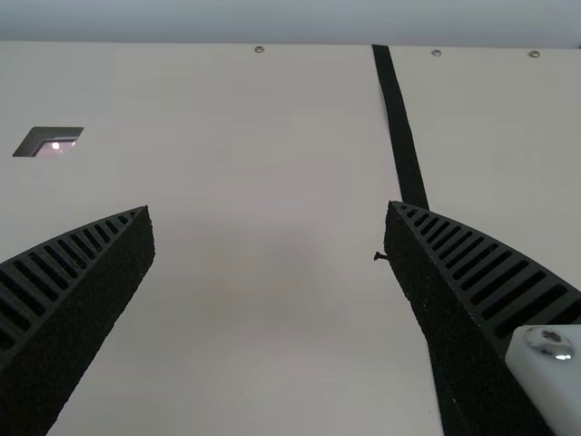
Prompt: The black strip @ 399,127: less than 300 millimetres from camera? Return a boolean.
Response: False

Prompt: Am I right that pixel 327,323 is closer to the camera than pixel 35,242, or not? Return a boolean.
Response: True

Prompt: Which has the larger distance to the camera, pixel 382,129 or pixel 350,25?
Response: Pixel 350,25

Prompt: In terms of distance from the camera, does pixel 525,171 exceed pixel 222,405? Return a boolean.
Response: True

